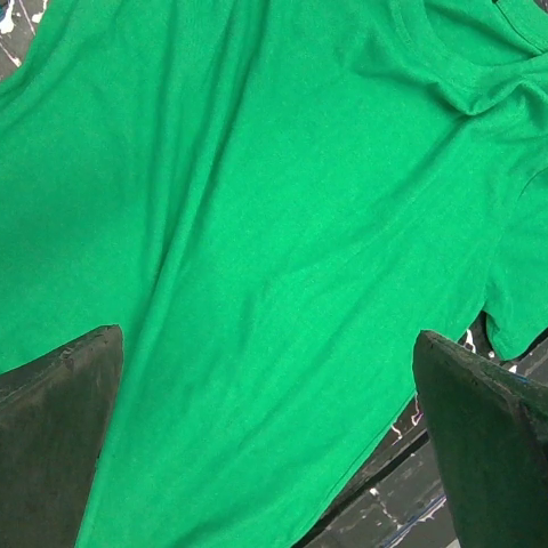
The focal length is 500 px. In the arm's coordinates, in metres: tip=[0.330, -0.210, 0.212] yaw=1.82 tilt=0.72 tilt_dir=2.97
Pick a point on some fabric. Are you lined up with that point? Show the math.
Fabric: at (270, 182)
Going straight down, the gripper lands at: (175, 246)
Gap right in the image ≈ 0.066 m
Gap up in the image ≈ 0.038 m
Image right, in the arm's axes = (cos(yaw), sin(yaw)) = (cos(1.82), sin(1.82)) = (-0.247, 0.969)
Image up, in the arm's axes = (-sin(yaw), cos(yaw)) = (-0.969, -0.247)
Move = gap right × image right + gap up × image up = 0.066 × (-0.247, 0.969) + 0.038 × (-0.969, -0.247) = (-0.053, 0.055) m
New position = tip + move = (0.330, -0.210) + (-0.053, 0.055) = (0.277, -0.155) m
Length of the move = √((-0.053)² + 0.055²) = 0.076 m
Lined up (within 0.02 m)? 0.076 ≥ 0.02, so no
